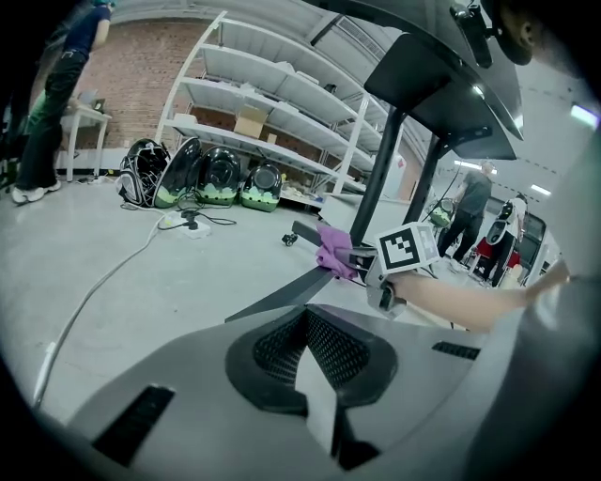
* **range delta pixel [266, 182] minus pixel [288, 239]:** 47.1 cm
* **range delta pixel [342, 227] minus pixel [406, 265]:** 109.1 cm
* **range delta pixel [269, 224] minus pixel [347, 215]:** -33.9 cm
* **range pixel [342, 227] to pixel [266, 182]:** 76.6 cm
